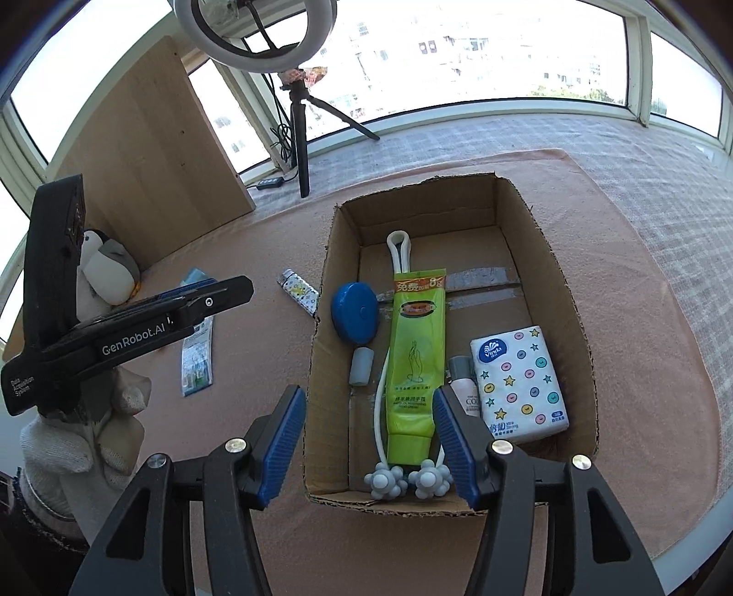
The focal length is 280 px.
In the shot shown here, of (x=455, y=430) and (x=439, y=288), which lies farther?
(x=439, y=288)

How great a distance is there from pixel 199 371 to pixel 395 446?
254mm

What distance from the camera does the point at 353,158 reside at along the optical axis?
1.498 feet

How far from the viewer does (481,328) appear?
221 mm

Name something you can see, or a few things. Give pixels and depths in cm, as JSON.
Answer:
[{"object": "blue disc", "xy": [355, 316], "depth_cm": 22.4}, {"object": "green tube", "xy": [414, 353], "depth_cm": 20.4}, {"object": "box", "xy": [556, 270], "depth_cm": 16.0}, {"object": "small bottle", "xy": [464, 385], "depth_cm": 17.9}, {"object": "white roller", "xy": [398, 242], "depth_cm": 28.3}]

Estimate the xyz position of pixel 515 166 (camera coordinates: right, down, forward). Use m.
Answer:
(0.208, -0.215, 0.319)

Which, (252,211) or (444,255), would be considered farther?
(252,211)

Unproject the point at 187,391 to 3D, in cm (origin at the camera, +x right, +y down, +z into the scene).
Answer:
(-22.2, 9.0, 29.0)

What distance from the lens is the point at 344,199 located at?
1.251ft

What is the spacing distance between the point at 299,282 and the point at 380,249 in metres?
0.10

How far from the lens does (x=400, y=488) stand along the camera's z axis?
0.470 feet

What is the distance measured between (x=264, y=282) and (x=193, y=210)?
293 mm

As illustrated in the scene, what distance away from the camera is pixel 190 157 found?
1.225ft

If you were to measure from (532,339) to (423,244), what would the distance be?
0.16 metres

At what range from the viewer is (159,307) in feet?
0.34

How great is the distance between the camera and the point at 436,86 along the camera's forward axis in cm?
41.6

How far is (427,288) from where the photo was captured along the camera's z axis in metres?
0.23

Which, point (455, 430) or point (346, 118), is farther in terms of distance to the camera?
point (346, 118)
